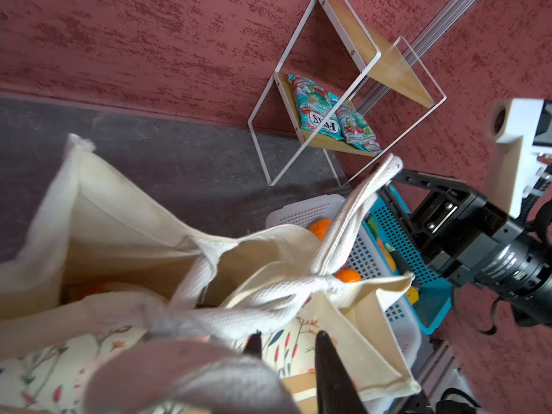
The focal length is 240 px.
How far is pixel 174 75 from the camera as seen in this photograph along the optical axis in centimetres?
50.6

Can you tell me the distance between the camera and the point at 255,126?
0.720m

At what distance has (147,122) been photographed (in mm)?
525

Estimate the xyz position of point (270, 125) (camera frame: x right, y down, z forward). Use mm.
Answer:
(-14, -230, 738)

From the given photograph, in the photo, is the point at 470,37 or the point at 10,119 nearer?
the point at 10,119

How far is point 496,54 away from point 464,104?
0.378 ft

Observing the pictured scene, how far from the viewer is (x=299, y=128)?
518 millimetres

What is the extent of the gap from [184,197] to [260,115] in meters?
0.329

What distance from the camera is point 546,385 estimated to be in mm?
541

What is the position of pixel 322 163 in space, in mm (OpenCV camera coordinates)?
(159, -137, 807)

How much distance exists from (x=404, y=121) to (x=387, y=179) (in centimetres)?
67.5

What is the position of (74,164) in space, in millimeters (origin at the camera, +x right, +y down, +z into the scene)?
(-108, -22, 137)

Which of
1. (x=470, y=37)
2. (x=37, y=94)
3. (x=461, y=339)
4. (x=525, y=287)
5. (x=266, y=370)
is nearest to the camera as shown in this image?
(x=266, y=370)

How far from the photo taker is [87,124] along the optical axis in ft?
1.501

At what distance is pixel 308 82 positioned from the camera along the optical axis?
55.5 cm

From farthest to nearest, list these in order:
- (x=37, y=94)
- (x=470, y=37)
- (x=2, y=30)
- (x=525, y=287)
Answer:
1. (x=470, y=37)
2. (x=37, y=94)
3. (x=2, y=30)
4. (x=525, y=287)

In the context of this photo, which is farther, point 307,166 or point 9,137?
point 307,166

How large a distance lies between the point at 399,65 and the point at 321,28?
191mm

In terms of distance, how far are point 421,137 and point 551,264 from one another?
2.015ft

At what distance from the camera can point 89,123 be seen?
460 mm

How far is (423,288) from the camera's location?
71.2cm

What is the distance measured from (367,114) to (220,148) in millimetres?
550
